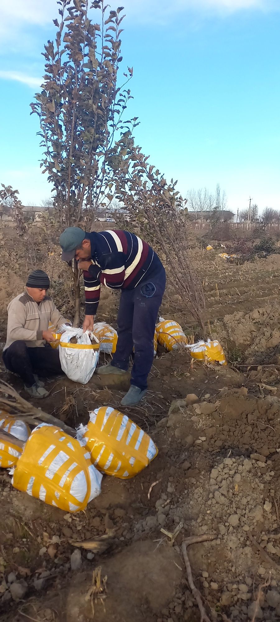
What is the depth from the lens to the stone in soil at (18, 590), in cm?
169.7
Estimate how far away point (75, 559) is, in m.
1.857
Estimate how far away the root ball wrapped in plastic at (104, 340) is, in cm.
427.0
